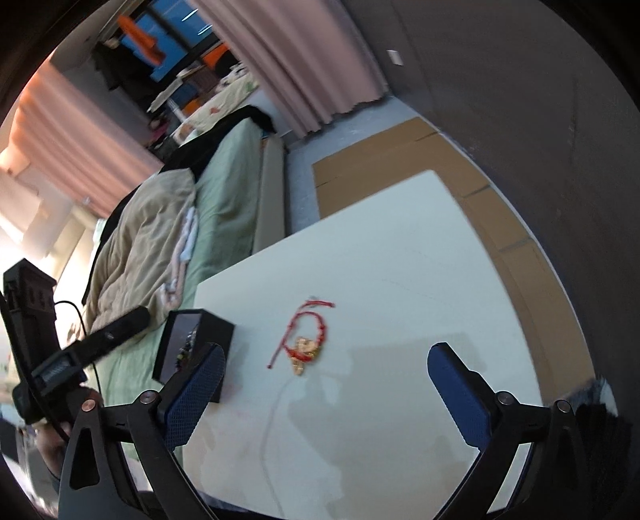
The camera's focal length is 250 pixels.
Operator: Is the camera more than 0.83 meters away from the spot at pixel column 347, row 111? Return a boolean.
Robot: True
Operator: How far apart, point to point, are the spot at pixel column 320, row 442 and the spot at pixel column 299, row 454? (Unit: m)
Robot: 0.027 meters.
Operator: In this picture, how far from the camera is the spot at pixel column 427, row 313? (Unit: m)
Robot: 0.205 meters.
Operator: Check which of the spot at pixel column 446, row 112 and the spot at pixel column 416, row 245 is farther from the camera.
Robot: The spot at pixel column 446, row 112.
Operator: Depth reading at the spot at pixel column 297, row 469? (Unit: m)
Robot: 0.186 meters.
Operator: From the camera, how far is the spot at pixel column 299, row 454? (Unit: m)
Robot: 0.195 meters.
